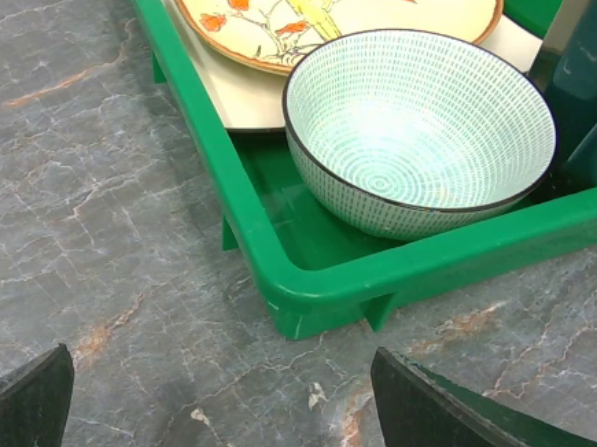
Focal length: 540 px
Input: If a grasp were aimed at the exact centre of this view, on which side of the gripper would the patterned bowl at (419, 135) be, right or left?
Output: right
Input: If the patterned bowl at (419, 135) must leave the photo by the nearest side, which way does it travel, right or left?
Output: right
